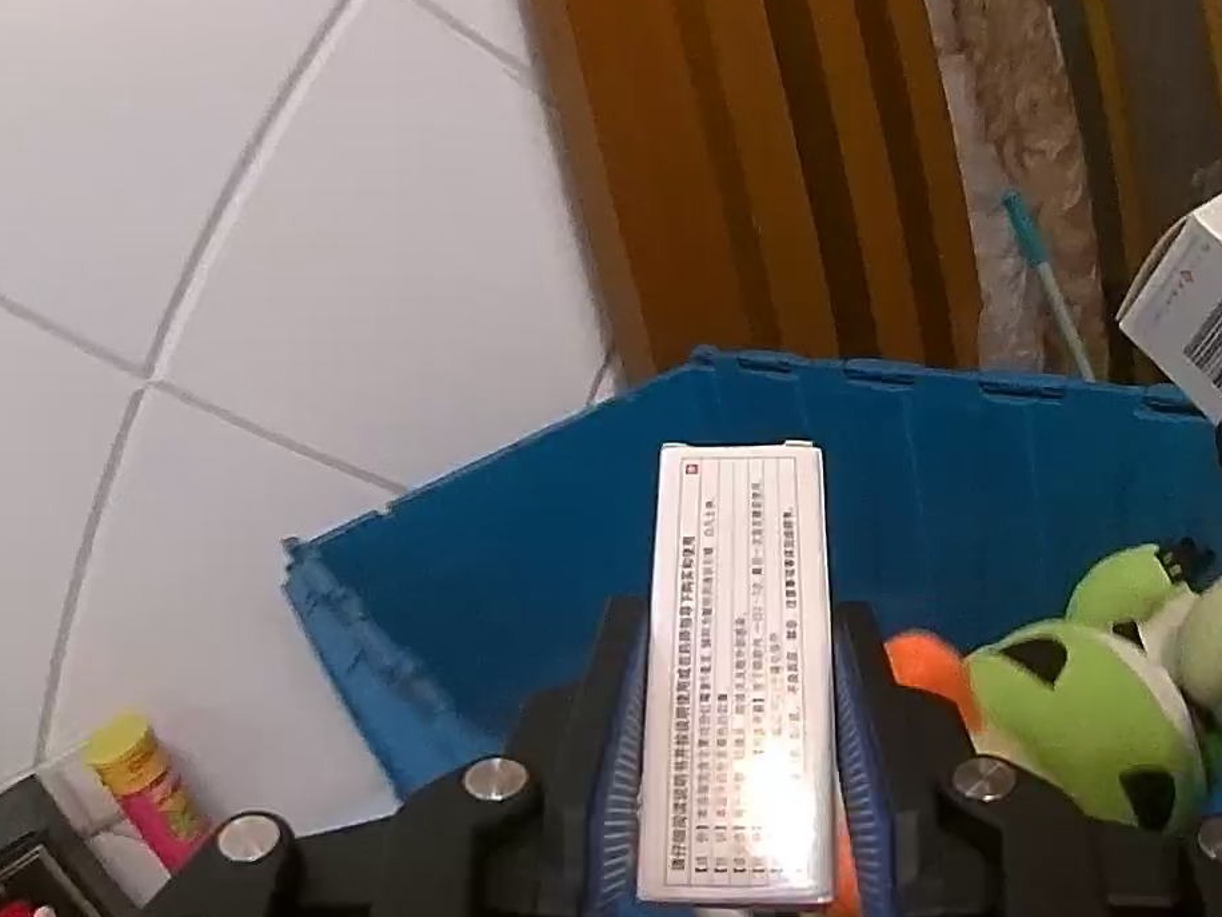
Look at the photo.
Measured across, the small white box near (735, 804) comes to 1.0 inches.
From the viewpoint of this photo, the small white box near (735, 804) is 3.8 inches away.
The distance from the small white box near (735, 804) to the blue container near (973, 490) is 18.6 inches.
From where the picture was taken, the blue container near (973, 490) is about 21.2 inches away.
